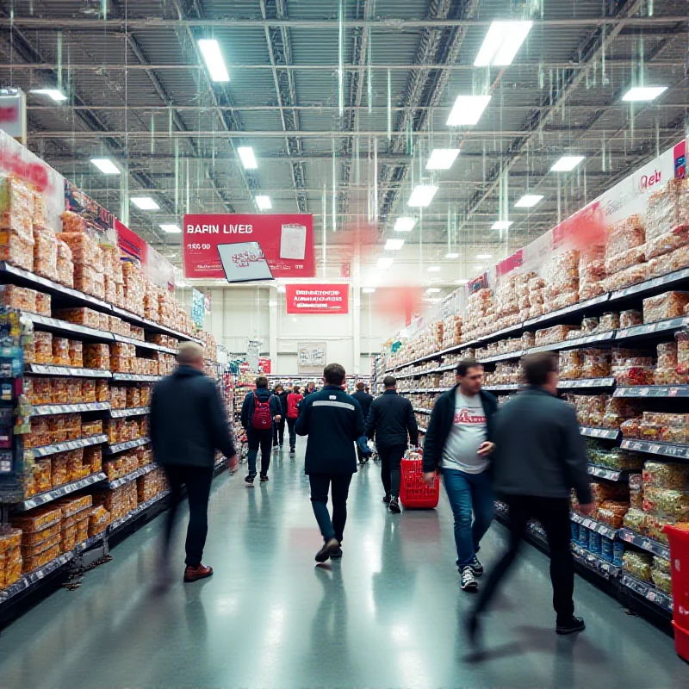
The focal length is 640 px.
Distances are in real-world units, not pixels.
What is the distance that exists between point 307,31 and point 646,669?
31.4 feet

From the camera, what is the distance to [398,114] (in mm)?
13312

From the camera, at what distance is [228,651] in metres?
3.25

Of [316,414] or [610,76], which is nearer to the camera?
[316,414]

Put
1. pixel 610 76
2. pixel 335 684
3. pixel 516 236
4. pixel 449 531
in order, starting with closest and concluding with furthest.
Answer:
pixel 335 684
pixel 449 531
pixel 610 76
pixel 516 236

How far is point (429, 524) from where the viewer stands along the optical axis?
6.54 m

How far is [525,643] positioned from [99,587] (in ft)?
9.27

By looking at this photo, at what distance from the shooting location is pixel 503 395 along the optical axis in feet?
23.9

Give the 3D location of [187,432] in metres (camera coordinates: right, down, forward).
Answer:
(-1.06, 0.59, 4.28)

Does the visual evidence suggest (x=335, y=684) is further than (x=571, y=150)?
No

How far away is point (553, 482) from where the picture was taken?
314cm

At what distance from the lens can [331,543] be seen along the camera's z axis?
15.9 ft

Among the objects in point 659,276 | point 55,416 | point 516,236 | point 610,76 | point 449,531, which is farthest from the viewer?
point 516,236

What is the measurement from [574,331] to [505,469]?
2.14 meters

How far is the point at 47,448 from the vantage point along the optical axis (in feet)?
13.8

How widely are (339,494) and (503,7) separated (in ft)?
25.2

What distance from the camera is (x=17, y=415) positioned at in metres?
3.80

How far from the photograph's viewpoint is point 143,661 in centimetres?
313

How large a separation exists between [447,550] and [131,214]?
1780cm

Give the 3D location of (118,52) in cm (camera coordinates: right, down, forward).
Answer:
(-374, -482, 1053)

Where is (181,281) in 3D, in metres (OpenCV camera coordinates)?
(-6.51, -2.53, 25.39)

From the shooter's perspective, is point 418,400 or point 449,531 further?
point 418,400

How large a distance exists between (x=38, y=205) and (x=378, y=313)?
25.2 m
